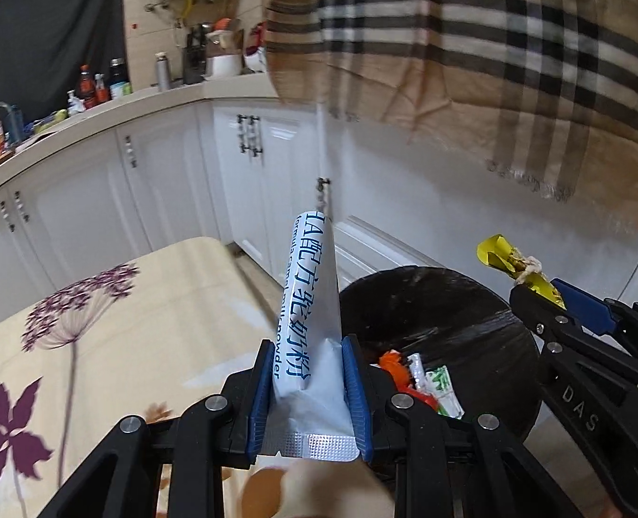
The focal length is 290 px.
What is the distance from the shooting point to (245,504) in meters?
0.11

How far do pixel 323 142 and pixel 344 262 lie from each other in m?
0.27

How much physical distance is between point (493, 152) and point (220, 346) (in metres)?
0.32

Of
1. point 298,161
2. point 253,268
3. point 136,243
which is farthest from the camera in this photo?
point 253,268

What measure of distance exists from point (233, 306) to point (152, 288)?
93 mm

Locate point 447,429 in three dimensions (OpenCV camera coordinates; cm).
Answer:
(3.8, 4.9, 6.8)

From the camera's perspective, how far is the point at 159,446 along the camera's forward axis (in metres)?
0.06

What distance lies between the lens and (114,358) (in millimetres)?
178

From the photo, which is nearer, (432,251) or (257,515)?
(257,515)

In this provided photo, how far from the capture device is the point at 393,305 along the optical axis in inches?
15.25

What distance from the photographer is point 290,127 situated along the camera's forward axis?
60.2 centimetres

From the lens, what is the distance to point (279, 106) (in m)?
0.59

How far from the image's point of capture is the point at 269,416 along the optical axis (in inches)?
3.38

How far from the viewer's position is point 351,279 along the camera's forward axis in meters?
0.66

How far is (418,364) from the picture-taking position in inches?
14.37

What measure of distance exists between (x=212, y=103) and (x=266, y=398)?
1.04 metres

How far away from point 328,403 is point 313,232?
2.70 inches

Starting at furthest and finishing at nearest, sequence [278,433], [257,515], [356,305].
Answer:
[356,305] > [257,515] > [278,433]

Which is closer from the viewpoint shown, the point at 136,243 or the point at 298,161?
the point at 298,161

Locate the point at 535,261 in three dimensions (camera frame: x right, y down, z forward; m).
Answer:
(0.128, 0.000, 0.135)

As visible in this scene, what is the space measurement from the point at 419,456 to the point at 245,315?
18.2cm

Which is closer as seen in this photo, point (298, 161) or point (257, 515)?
point (257, 515)

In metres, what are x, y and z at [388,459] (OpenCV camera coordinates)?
(0.019, 0.053, 0.062)
